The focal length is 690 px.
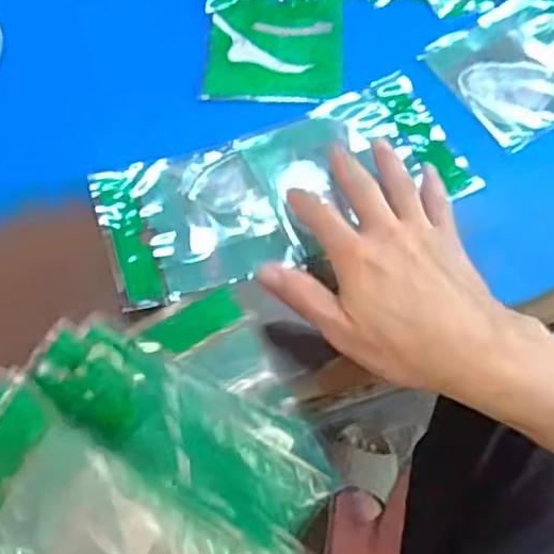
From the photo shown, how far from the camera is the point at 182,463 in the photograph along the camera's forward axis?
0.333m

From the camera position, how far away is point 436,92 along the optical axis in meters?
0.502

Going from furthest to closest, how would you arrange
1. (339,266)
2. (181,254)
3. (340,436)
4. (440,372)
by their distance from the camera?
(340,436), (181,254), (339,266), (440,372)

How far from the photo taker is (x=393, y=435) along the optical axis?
1089 millimetres

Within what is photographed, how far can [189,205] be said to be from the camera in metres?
0.465

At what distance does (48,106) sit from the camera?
50.4 centimetres

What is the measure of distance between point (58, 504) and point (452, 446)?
1.323 feet

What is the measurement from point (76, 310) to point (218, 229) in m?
0.104

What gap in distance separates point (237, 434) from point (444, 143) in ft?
0.835

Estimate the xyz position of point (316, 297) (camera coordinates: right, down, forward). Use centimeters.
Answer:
(2.3, 1.2, 38.9)

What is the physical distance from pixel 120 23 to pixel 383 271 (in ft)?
1.029

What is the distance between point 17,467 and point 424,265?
232 mm

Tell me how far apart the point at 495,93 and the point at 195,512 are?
1.190 ft

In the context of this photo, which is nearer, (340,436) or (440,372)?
(440,372)

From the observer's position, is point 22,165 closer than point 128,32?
Yes

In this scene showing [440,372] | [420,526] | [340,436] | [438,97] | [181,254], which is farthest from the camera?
[340,436]

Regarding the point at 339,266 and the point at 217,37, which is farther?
the point at 217,37

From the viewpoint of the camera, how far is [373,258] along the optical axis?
37.9cm

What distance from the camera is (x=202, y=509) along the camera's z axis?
0.326 meters

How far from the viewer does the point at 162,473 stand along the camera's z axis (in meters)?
0.330

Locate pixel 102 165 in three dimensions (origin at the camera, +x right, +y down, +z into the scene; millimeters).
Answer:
(-119, -76, 480)

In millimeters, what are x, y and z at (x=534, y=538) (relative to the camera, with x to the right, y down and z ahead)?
(212, 215, 556)

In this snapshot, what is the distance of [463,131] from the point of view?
0.486 m
